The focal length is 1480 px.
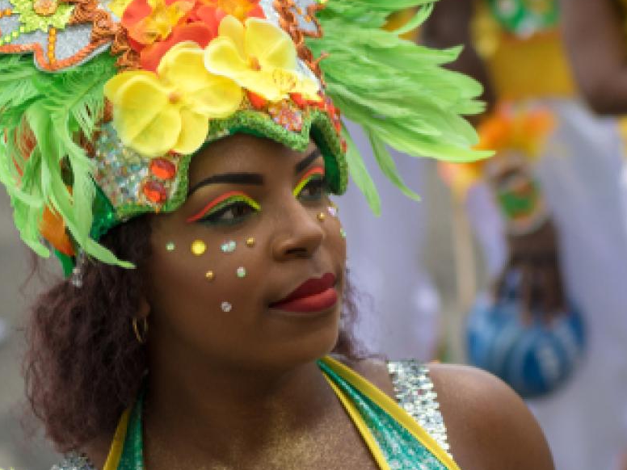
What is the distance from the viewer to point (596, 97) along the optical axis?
4737mm

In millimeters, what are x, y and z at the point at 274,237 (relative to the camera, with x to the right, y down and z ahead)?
(-62, 4, 2343)

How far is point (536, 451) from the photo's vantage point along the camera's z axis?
2706 mm

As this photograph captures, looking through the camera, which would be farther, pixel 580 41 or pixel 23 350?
pixel 580 41

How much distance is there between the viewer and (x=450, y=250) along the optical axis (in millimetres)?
8593

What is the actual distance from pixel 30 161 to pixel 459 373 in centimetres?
88

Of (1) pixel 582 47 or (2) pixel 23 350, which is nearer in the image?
(2) pixel 23 350

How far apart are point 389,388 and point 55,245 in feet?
2.14

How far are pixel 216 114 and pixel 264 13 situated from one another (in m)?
0.25

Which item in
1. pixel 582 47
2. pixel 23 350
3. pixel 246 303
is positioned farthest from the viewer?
pixel 582 47

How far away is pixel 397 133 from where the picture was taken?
2743 mm

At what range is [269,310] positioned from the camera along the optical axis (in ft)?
7.71

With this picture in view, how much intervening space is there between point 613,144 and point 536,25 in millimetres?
511

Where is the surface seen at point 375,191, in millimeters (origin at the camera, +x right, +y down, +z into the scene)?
(119, -83, 2866)

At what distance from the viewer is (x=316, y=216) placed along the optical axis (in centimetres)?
244

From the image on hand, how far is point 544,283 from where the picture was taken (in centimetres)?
516

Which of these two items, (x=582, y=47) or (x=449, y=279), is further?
(x=449, y=279)

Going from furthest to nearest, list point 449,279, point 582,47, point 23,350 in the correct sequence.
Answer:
point 449,279 > point 582,47 > point 23,350

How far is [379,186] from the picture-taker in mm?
5392

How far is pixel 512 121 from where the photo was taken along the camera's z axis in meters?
5.29

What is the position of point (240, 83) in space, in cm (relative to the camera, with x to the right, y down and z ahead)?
(-12, -24, 235)

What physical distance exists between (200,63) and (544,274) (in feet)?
9.83

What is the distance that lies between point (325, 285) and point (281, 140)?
0.79ft
